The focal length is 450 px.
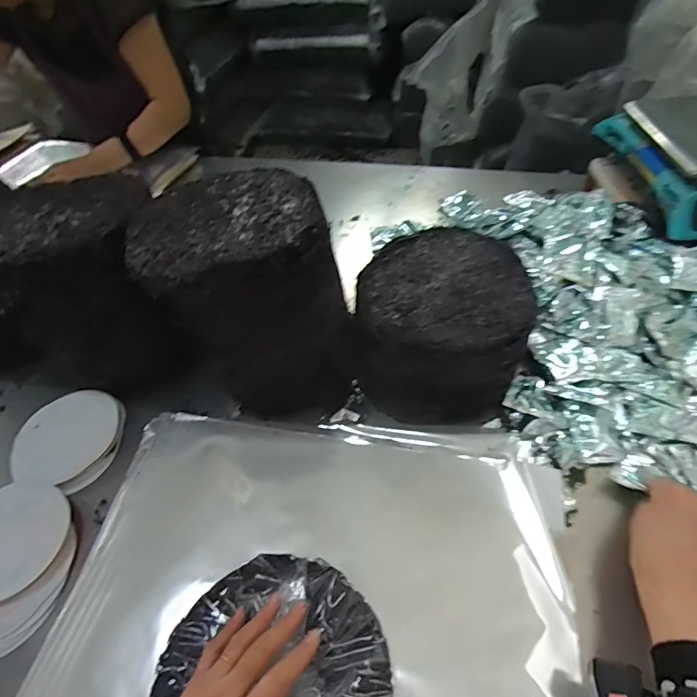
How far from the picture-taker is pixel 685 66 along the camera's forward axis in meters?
0.90

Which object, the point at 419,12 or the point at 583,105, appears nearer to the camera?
the point at 583,105

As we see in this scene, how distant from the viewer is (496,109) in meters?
1.60

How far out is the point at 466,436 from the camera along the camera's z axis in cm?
54.0

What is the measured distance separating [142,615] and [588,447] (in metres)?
0.51

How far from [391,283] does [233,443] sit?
0.28 metres

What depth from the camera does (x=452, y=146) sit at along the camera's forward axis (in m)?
1.78

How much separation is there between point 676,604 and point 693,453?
8.00 inches

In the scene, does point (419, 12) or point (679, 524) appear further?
point (419, 12)

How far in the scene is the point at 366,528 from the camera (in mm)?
471

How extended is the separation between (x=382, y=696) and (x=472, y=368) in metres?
0.31

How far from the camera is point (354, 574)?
44.0 centimetres

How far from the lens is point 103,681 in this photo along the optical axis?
0.40m

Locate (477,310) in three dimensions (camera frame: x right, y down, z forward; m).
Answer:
(0.145, -0.043, 0.506)

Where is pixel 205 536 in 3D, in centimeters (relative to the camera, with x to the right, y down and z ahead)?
(-15.5, 20.3, 48.7)

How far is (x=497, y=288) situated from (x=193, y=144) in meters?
0.91

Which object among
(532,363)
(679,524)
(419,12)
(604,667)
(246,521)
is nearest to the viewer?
(604,667)

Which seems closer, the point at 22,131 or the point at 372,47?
the point at 22,131

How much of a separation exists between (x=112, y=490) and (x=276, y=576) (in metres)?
0.25

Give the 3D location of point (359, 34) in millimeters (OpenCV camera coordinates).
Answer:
(58, -1586, 2271)

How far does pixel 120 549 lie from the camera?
47.6 cm

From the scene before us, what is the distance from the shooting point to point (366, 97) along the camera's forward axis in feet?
7.96

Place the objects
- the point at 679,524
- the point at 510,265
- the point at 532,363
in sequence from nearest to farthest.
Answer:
the point at 679,524
the point at 510,265
the point at 532,363
